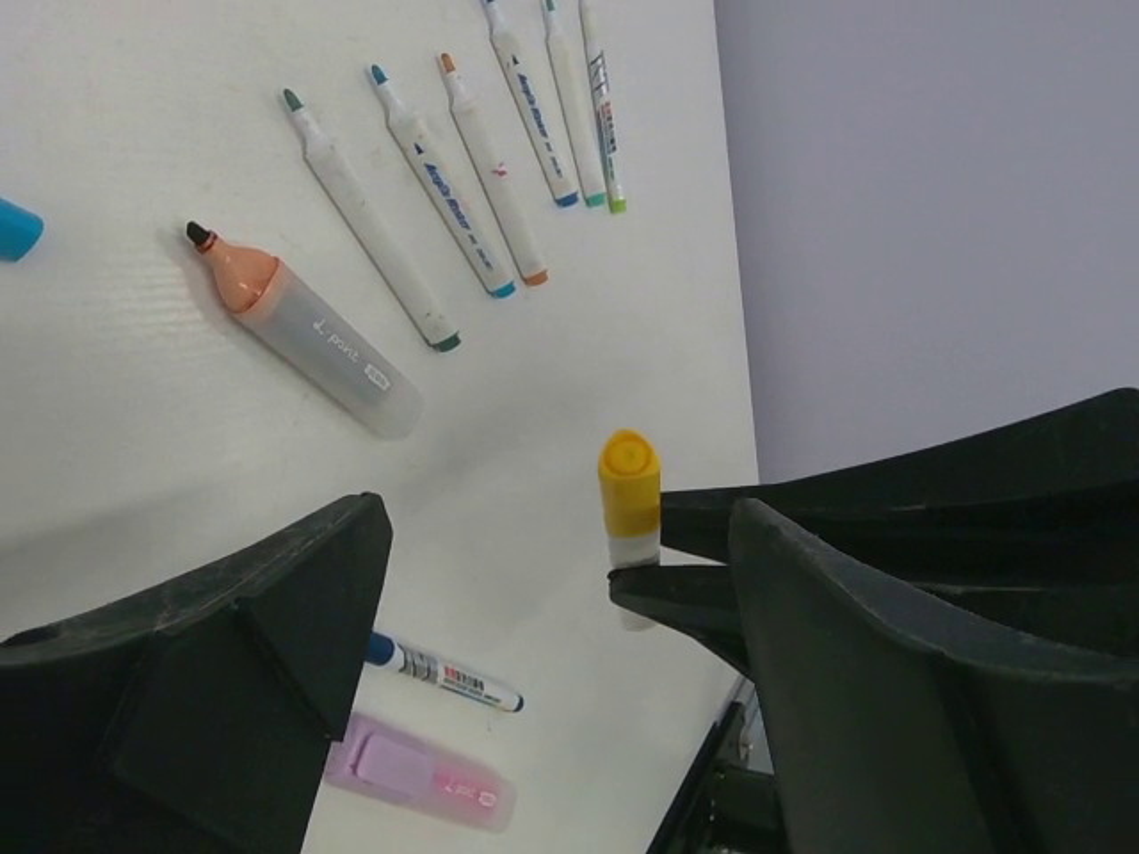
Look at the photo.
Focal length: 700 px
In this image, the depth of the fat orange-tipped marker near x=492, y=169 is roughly 319 mm.
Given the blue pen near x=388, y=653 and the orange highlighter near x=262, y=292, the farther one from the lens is the blue pen.
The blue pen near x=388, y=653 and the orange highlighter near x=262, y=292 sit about 136 mm from each other.
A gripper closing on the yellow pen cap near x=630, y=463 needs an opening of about 12 mm.
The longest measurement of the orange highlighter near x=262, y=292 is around 103 mm.
